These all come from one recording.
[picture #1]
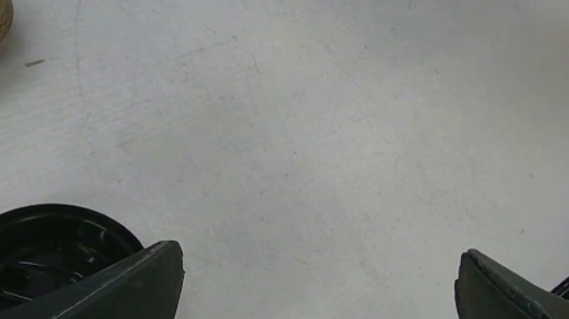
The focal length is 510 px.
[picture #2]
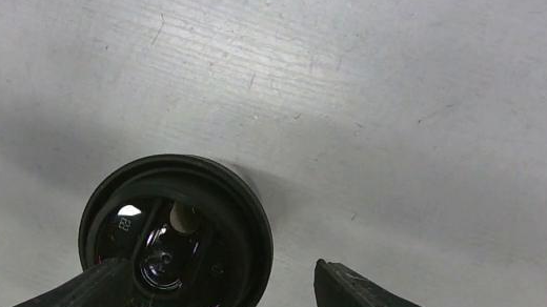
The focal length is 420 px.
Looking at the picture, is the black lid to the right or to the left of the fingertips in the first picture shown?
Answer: left
